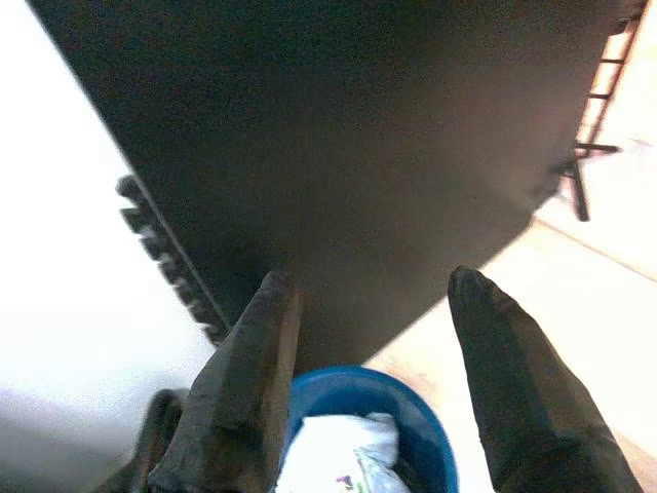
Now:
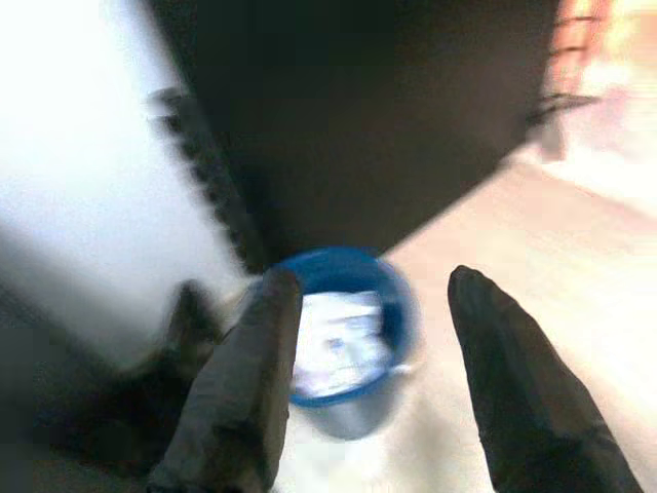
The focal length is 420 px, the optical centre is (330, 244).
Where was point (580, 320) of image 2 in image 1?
[621, 418]
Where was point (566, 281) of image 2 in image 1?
[600, 369]
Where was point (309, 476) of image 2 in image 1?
out of view
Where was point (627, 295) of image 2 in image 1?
out of view
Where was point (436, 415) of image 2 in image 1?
out of view
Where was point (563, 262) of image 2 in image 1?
[594, 345]
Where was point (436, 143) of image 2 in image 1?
[458, 209]
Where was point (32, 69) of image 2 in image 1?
out of view
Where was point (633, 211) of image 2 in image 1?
out of view
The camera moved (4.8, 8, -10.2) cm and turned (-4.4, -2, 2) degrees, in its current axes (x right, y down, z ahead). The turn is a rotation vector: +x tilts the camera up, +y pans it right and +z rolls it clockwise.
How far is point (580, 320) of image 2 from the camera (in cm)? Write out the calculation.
Match in image 1: (621, 418)
Lens distortion: small
With the camera's turn undone = (621, 418) rotated by (4.4, 2, -2) degrees = (640, 375)
Disparity in x = 640 - 580 = 60 px
Pixels from centre = 640 - 330 = 310 px
Depth = (focal length · move right - pixels from centre · move ahead) / disparity = (420 · 4.8 - 310 · (-10.2)) / 60 = (2016 - (-3162)) / 60 = 5178 / 60 = 86.3 cm
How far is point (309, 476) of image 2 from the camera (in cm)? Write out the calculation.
Match in image 1: out of view, so can't triangulate
Depth ≈ 79.3 cm
